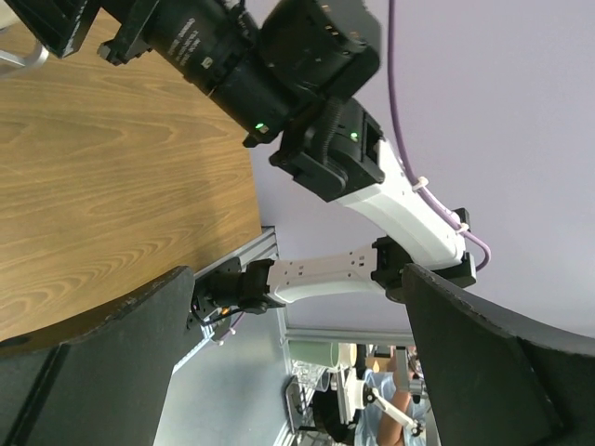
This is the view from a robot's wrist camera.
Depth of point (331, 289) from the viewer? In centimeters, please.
58.3 cm

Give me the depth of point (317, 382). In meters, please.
1.072 m

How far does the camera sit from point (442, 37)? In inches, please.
28.5 in

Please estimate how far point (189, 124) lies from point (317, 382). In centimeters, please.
80.8 cm

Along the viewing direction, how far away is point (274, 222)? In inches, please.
38.1 in

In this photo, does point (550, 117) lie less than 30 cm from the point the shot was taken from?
no

